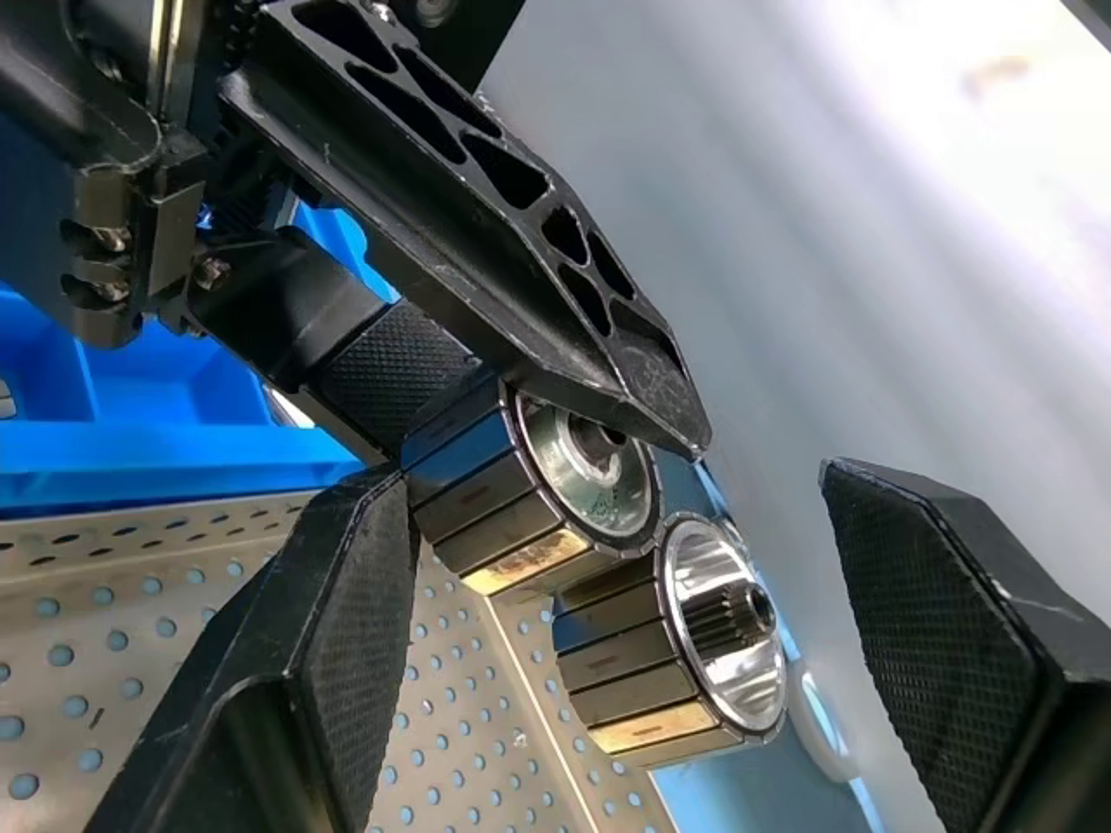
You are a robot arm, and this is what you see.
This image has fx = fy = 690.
Estimate depth: the ribbed silvery metal roller seen at (672, 667). I need it in centimeters. Round it. Return JSON.
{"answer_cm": 10}

will need to grip the ribbed silvery metal roller seen at (672, 667), how wide is it
I need it in centimeters. Round it. Return JSON.
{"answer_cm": 4}

